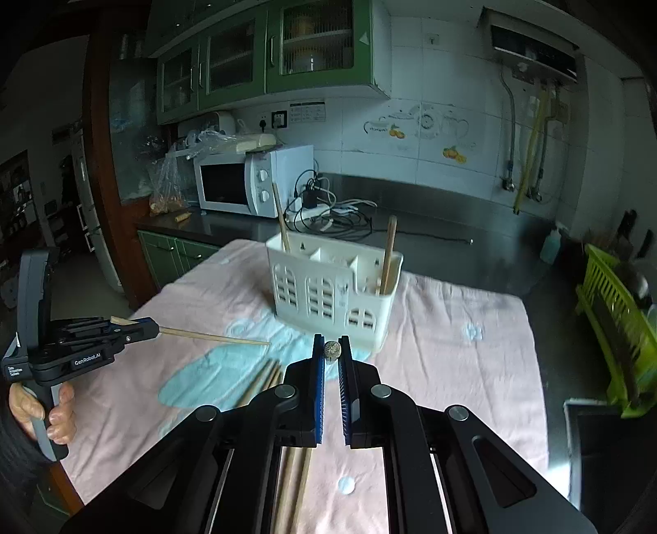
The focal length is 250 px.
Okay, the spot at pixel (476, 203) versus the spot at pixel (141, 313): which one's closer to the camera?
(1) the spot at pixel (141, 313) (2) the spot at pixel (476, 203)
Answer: (1)
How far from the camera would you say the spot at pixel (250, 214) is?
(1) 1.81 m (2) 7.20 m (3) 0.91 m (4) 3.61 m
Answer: (3)
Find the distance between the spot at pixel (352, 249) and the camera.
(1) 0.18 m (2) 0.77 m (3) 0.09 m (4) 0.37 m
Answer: (4)
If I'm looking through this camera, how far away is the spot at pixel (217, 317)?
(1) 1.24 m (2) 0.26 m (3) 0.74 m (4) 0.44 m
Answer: (4)
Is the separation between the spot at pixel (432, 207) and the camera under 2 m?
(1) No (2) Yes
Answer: (2)
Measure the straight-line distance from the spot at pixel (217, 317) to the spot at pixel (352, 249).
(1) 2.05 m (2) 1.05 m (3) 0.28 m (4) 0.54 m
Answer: (3)
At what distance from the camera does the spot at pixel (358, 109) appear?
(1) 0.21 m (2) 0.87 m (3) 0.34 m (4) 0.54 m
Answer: (2)
